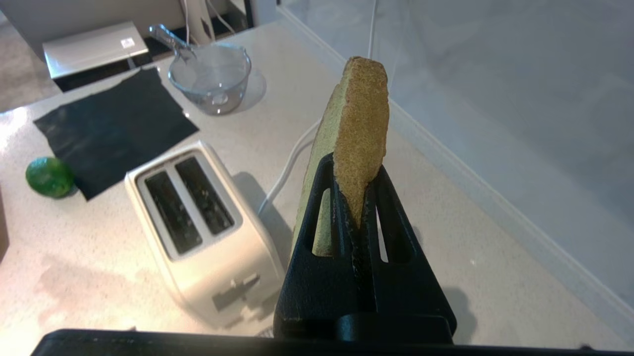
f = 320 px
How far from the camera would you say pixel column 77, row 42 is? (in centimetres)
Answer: 185.7 centimetres
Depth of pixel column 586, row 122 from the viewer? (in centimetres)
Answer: 39.7 centimetres
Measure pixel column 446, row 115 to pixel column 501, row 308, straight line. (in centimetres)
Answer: 33.9 centimetres
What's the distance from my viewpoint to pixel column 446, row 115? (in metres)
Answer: 0.583 metres
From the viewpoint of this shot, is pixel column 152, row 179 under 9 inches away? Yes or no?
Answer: no
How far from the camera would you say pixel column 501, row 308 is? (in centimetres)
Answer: 50.1 centimetres
